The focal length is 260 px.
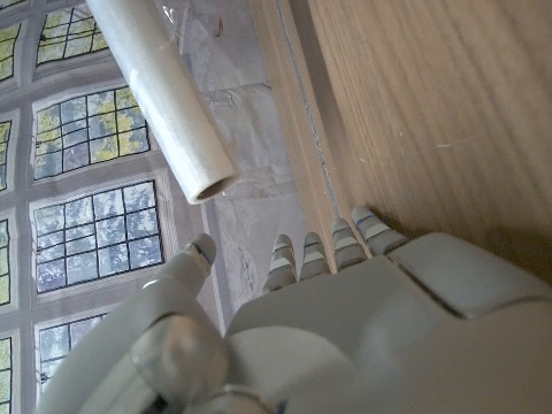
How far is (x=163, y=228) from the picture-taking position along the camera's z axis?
525 millimetres

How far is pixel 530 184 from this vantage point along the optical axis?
75 mm

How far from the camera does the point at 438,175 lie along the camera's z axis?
111 mm

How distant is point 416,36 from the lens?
0.348ft

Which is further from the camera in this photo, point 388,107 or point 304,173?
point 304,173

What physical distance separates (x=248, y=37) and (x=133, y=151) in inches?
14.59

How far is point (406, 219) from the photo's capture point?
14.5 cm

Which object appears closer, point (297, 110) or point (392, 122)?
point (392, 122)

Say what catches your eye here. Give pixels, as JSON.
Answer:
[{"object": "roll", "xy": [161, 92]}]

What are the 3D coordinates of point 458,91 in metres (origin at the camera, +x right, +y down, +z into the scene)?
(0.065, -0.038, 0.092)

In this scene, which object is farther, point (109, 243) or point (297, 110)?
point (109, 243)

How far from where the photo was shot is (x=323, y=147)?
0.919 feet

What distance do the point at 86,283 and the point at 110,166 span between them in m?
0.23

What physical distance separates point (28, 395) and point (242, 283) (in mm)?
448

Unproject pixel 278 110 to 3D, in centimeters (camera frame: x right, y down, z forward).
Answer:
(0.6, -19.0, 55.7)

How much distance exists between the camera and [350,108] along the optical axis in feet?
0.61

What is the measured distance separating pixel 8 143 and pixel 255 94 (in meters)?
0.59

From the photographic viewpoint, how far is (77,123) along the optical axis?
1.933 ft
